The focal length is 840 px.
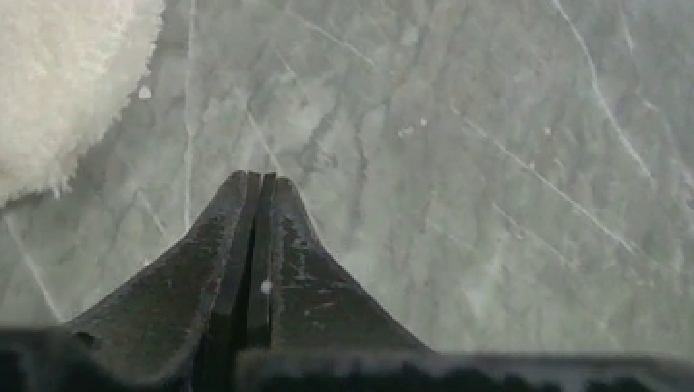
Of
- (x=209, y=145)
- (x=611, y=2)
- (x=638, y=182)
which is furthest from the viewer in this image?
(x=611, y=2)

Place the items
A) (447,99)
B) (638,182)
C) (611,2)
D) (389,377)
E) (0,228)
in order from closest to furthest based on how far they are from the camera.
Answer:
1. (389,377)
2. (0,228)
3. (447,99)
4. (638,182)
5. (611,2)

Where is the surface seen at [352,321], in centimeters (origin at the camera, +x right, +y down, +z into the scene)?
(0.0, 1.2, 8.6)

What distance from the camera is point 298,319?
86 millimetres

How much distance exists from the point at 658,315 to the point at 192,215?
0.584 feet

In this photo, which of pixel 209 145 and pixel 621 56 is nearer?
pixel 209 145

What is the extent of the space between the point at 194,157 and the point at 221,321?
150mm

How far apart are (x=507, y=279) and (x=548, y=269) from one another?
0.76 inches

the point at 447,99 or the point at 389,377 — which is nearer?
the point at 389,377

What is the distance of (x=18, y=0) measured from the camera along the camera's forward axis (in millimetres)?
152

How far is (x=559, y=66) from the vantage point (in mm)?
323

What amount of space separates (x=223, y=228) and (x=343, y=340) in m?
0.039

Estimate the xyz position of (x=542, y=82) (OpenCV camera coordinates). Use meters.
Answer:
(0.073, -0.043, 0.315)

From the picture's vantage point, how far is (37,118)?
15.6cm

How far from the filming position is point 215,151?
234 mm

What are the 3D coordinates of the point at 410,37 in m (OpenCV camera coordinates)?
(0.022, -0.055, 0.287)

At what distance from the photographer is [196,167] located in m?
0.230

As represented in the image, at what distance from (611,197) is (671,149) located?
0.047 meters

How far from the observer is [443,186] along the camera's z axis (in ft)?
0.903

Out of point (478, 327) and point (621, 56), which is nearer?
point (478, 327)

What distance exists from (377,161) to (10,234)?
0.113 m

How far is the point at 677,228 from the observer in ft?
1.082

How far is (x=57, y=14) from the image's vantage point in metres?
0.153
